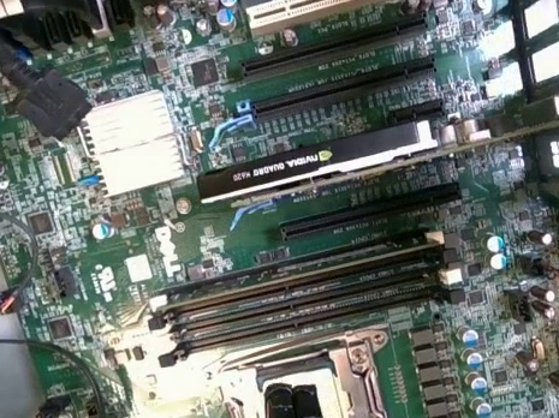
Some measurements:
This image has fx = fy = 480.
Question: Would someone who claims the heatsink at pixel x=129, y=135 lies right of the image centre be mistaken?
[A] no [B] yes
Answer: B

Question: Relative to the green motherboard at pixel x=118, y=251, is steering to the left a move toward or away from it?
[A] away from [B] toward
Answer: B

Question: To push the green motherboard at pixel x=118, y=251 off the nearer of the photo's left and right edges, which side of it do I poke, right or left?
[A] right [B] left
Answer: A

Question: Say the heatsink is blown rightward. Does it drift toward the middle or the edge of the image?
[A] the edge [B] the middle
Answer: B

